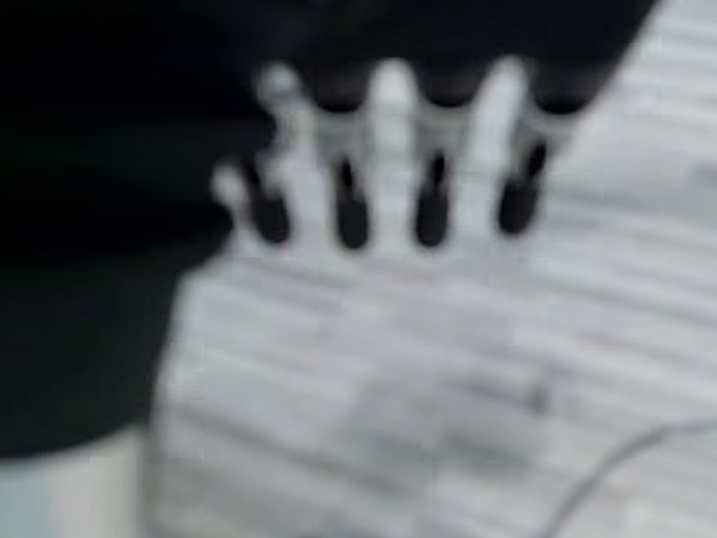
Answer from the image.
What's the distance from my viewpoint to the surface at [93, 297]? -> 5.4 inches
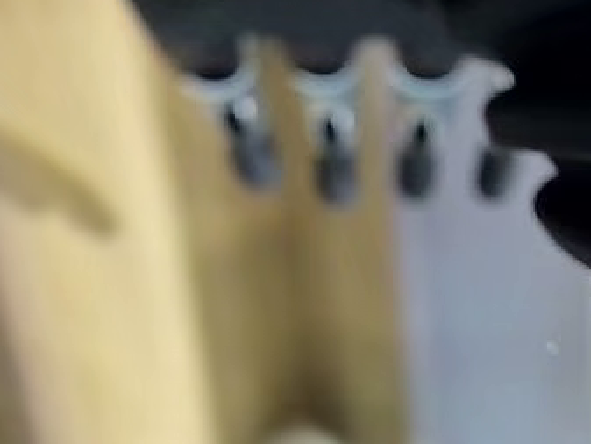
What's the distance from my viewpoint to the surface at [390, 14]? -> 3.4 inches
